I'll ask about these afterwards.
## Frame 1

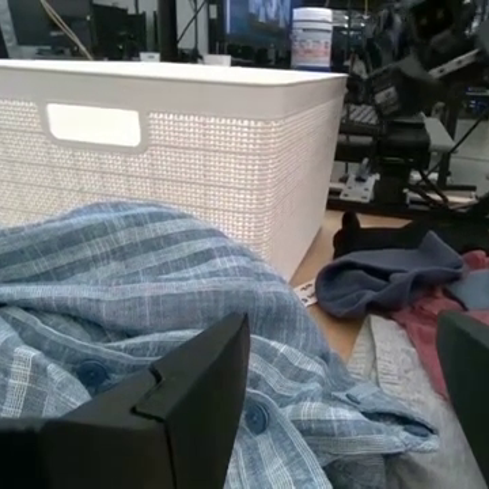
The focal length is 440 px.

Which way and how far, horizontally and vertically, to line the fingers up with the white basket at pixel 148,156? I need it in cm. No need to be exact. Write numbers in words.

left thirteen centimetres, up one centimetre

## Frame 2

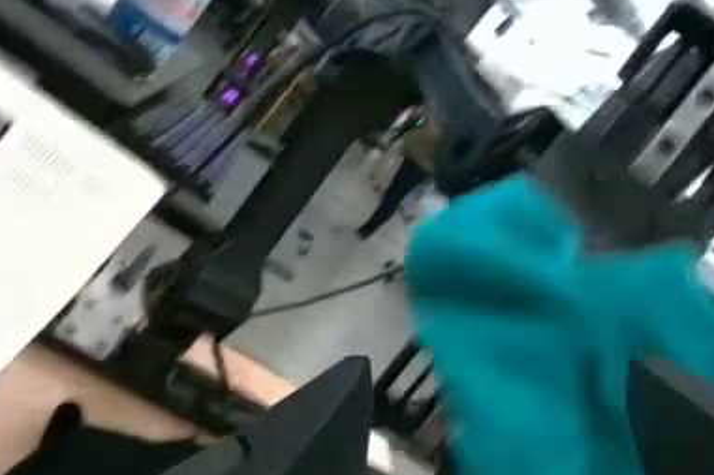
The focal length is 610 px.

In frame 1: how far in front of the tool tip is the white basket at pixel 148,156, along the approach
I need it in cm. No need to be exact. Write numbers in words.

twenty-four centimetres

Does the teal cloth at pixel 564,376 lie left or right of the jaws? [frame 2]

right

